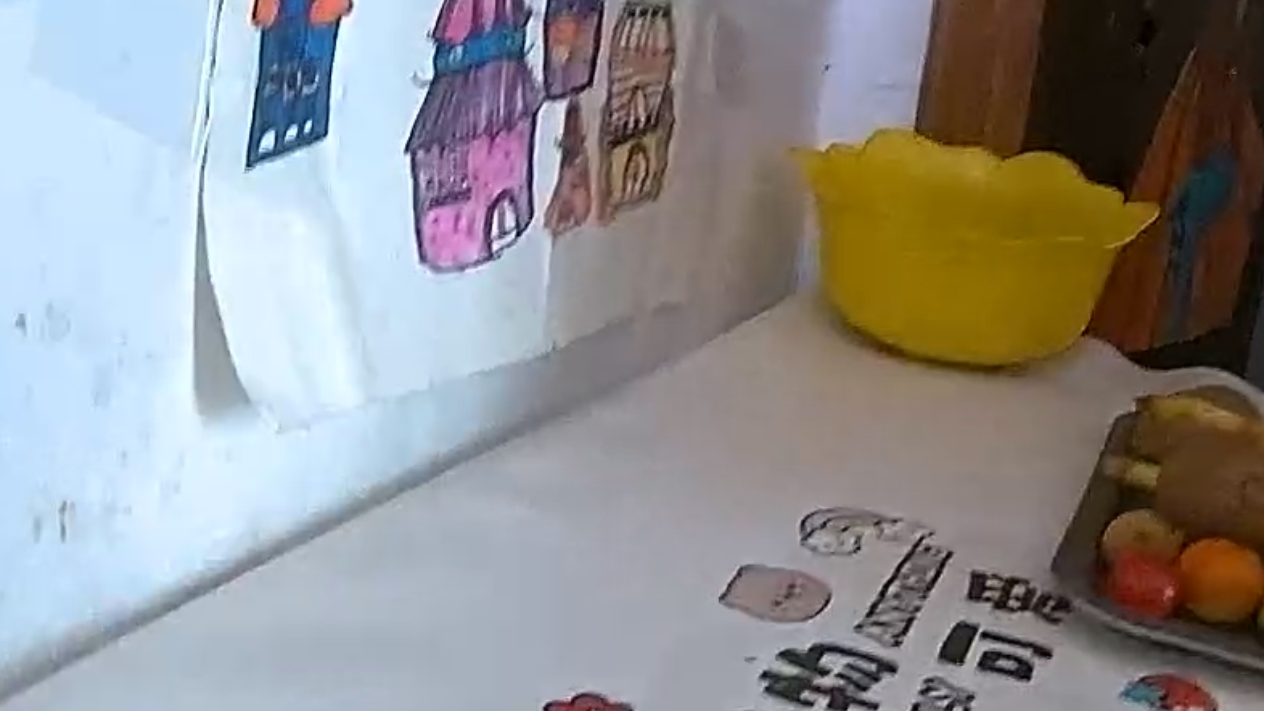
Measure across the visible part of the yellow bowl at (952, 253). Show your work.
True size ≈ 16.4 cm
Edges: (821, 230), (1107, 276)
Apparent size = √((1107 − 821)² + (276 − 230)²) = 290 px
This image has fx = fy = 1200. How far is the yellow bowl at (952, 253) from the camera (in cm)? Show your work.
Distance from the camera = focal length × true size ÷ apparent size = 1200 × 16.4 ÷ 290 = 67.9 cm
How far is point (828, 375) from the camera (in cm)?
62.0
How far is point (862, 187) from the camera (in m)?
0.764
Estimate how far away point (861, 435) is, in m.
0.544
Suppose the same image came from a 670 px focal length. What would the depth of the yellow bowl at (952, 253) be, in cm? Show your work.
Distance from the camera = focal length × true size ÷ apparent size = 670 × 16.4 ÷ 290 = 37.9 cm
